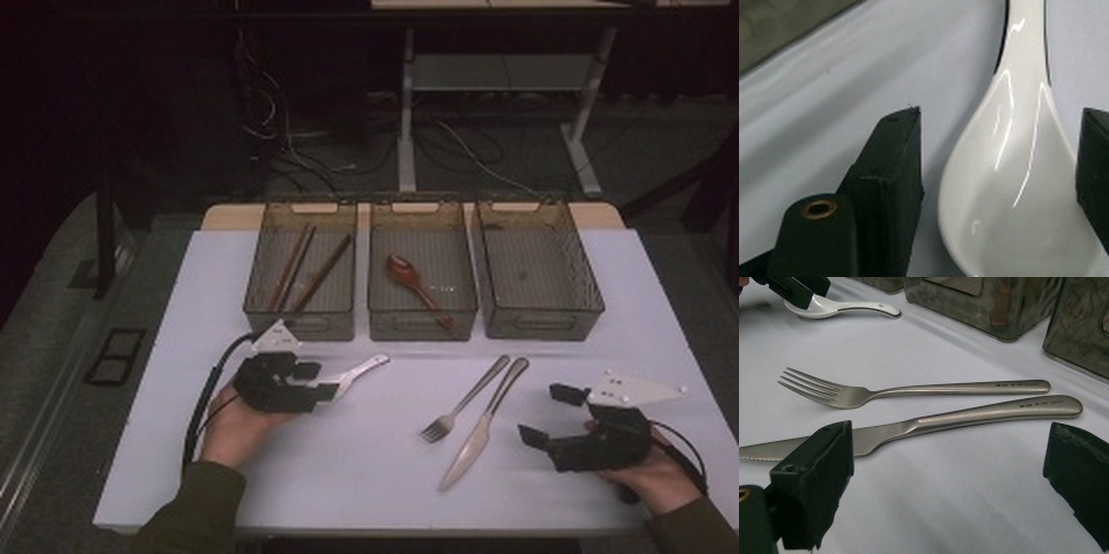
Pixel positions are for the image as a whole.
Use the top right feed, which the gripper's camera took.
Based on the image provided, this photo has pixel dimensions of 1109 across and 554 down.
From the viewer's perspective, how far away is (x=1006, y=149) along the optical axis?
107mm

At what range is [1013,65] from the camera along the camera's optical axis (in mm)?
121

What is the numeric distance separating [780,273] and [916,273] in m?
0.063

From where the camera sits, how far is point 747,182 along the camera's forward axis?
0.391ft

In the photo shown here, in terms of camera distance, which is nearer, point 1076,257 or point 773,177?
point 1076,257

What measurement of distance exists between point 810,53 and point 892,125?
0.067 m

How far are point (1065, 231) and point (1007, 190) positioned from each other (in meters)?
0.017

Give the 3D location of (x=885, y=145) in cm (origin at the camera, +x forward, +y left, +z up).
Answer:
(7.9, 0.7, -0.1)

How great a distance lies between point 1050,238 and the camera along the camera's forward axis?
0.092 metres

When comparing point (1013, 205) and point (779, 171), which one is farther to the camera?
point (779, 171)

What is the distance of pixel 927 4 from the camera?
6.03 inches

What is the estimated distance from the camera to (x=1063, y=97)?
13.9 cm

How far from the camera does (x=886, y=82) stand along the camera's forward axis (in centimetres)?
13.7

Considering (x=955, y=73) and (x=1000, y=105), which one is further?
(x=955, y=73)

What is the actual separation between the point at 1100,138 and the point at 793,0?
0.319ft

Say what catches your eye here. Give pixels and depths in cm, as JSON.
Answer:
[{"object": "spoon", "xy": [1017, 171], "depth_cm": 10.4}]

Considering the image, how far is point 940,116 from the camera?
133 mm

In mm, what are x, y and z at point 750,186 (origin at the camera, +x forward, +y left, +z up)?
(119, 48, -13)
